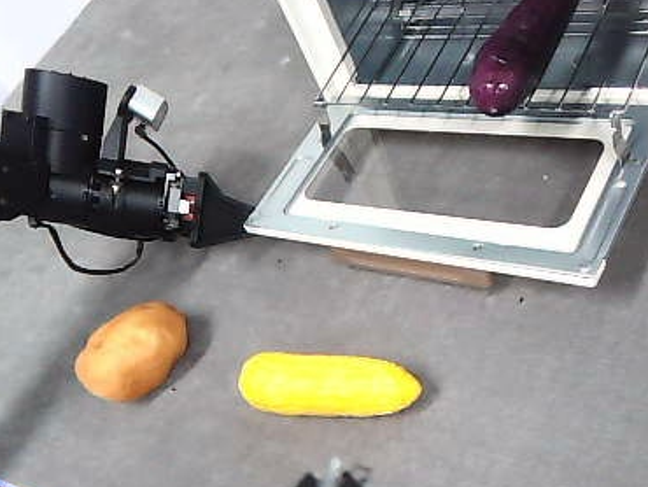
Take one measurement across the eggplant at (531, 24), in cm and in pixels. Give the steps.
True size ≈ 4.1 cm
Edges: (511, 9), (558, 44)
Size in the image = sqrt((558 - 511)^2 + (44 - 9)^2) = 59 px
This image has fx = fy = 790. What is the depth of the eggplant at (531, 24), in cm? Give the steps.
Depth = focal length * true size / size in the image = 790 * 4.1 / 59 = 54.9 cm
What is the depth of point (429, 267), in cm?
60.0
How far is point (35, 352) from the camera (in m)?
0.716
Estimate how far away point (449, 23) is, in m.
0.706
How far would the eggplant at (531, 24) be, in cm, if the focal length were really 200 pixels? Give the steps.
Depth = focal length * true size / size in the image = 200 * 4.1 / 59 = 13.9 cm
